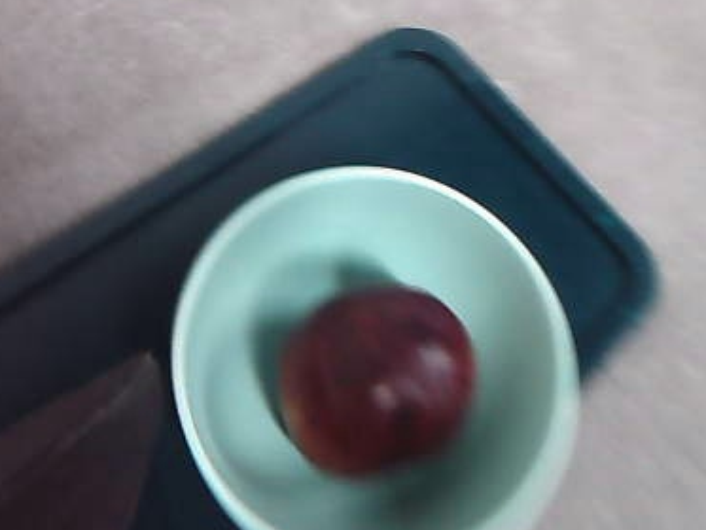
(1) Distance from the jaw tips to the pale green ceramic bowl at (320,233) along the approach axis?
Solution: 6.6 inches
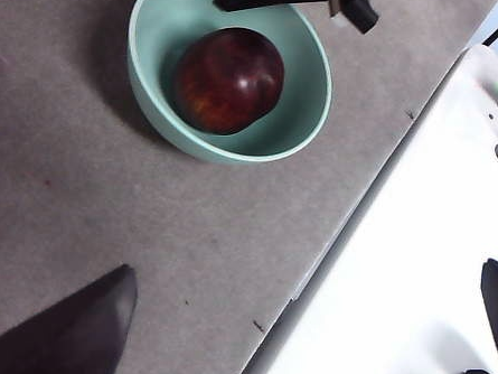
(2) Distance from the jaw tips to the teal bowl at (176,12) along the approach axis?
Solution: 8.7 inches
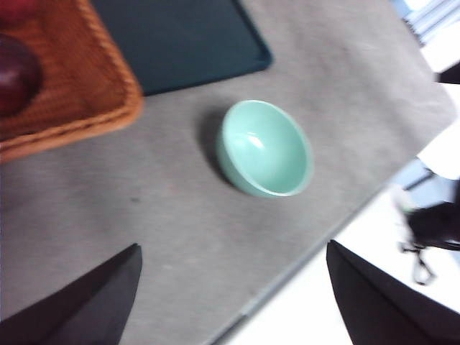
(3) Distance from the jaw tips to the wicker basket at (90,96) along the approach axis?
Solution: 8.8 inches
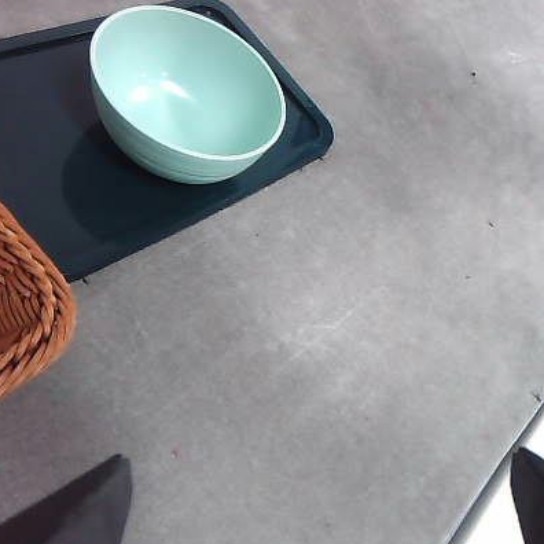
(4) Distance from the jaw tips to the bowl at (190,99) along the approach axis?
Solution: 14.4 inches
